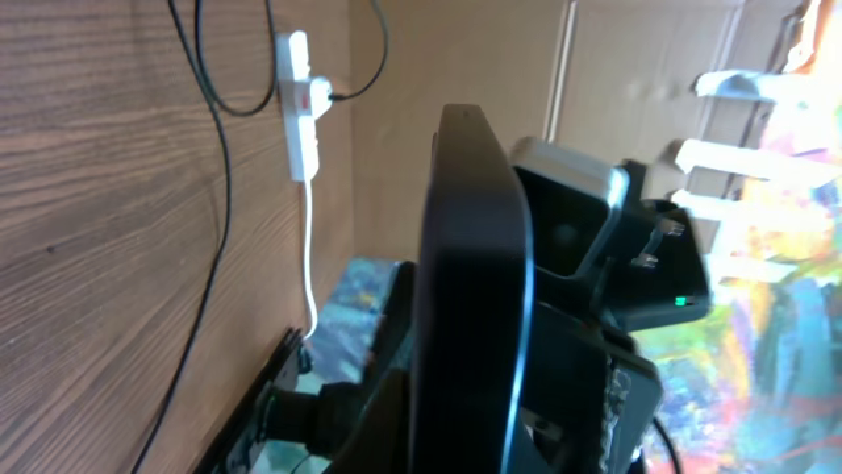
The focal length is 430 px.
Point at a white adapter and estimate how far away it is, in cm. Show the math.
Pixel: (305, 91)
Endpoints: (297, 32), (316, 173)
Size in pixels = √((316 - 297)² + (173 - 32)²) = 142 px
Physical size ≈ 20.6 cm
Depth = focal length × physical size / size in pixels = 430 × 20.6 / 142 = 62.4 cm
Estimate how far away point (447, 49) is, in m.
0.889
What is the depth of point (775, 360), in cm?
110.6
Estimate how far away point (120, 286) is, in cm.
33.5
